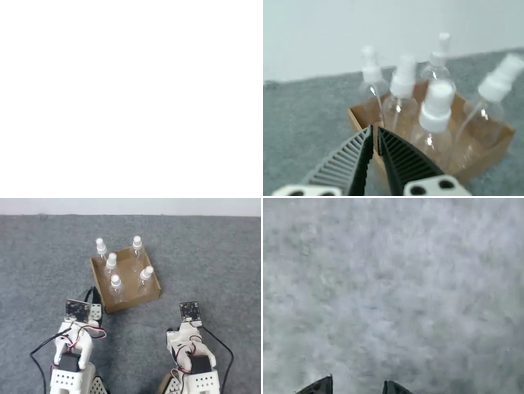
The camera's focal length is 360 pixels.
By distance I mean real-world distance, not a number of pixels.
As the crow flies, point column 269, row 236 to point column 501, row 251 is 99mm.
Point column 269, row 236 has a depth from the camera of 158mm.
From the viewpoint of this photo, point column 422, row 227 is 158mm away.
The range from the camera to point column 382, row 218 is 159mm.
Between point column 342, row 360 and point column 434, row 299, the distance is 46mm.
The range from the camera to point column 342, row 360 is 145mm.
